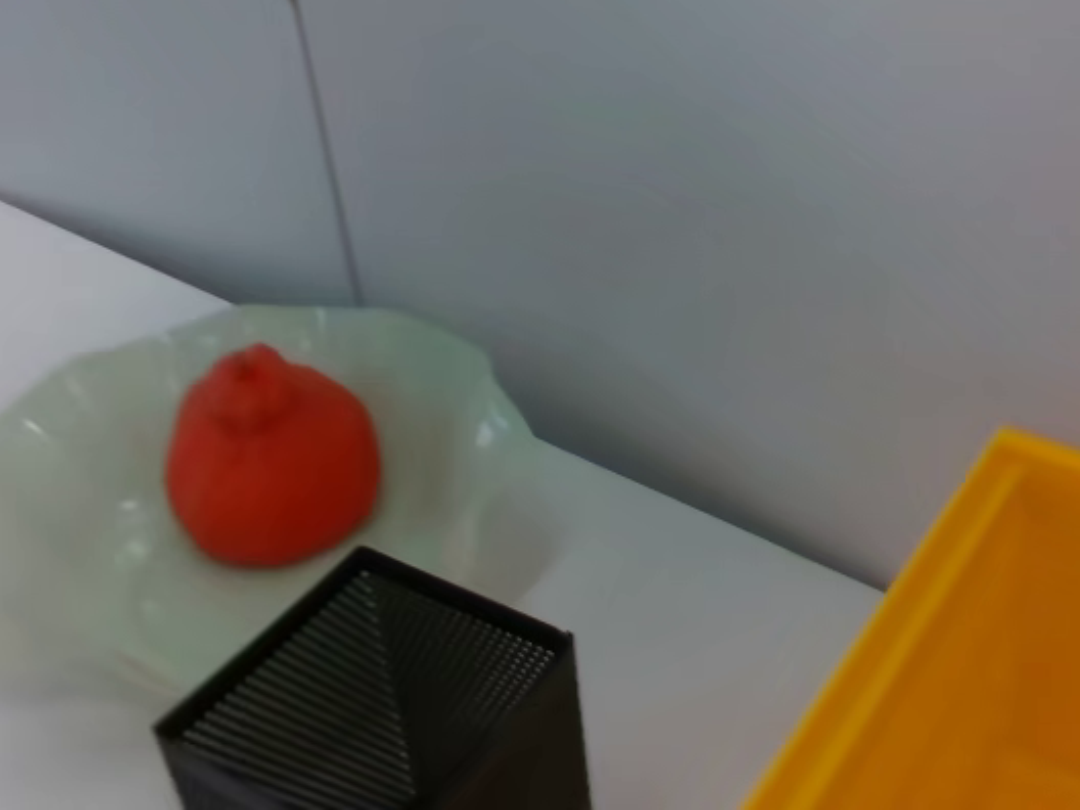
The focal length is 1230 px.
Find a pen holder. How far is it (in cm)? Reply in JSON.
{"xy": [375, 698], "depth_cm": 31.6}
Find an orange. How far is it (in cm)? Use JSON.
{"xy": [273, 453], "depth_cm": 46.3}
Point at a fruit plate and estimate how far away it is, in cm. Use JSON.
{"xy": [459, 387], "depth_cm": 53.1}
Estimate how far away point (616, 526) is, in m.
0.509
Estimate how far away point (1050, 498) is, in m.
0.372
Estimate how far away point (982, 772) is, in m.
0.393
